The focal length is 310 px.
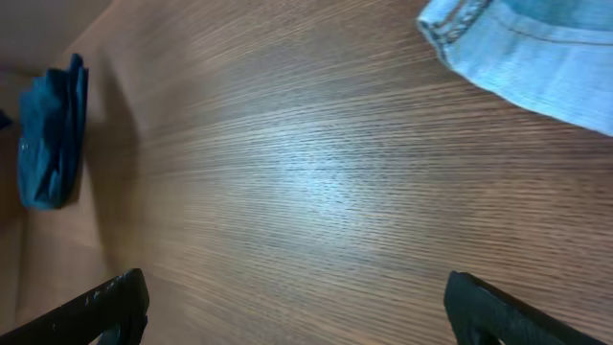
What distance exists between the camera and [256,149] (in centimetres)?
24.4

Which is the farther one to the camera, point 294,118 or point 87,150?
point 87,150

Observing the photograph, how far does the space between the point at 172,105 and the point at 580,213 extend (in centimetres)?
33.8

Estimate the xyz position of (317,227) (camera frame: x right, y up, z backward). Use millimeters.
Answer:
(9, -36, -201)

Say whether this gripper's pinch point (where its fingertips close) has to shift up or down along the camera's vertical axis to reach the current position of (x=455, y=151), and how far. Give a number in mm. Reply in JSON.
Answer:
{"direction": "up", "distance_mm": 45}

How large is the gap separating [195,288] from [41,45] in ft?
2.193

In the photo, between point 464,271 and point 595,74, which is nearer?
point 595,74

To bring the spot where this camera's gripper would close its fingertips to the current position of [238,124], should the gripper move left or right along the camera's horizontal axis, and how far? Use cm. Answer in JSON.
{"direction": "left", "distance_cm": 5.4}

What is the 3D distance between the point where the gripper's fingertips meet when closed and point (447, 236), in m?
0.091

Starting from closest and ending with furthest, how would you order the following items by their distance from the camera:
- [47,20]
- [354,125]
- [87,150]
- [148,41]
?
[354,125]
[148,41]
[87,150]
[47,20]

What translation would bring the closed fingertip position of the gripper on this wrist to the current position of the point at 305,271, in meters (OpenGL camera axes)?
(0.001, -0.031, -0.110)

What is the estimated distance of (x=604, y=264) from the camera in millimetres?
117

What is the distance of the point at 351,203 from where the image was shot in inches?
7.35

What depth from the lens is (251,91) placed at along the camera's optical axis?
25.2cm

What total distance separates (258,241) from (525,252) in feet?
0.545

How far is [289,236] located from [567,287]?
0.148 m

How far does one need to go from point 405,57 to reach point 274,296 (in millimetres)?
178

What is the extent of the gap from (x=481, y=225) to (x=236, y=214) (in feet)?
0.578

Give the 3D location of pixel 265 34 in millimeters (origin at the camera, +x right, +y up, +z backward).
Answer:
(-30, 110, -248)

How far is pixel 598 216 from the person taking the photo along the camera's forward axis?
0.389 feet

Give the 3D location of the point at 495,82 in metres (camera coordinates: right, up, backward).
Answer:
(0.084, 0.039, -0.135)

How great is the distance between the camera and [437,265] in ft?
0.505

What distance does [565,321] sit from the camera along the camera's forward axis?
0.122m

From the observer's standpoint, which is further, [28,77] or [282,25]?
[28,77]

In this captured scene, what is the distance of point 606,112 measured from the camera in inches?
4.21

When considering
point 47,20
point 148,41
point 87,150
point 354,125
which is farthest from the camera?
point 47,20

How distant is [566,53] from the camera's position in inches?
4.68
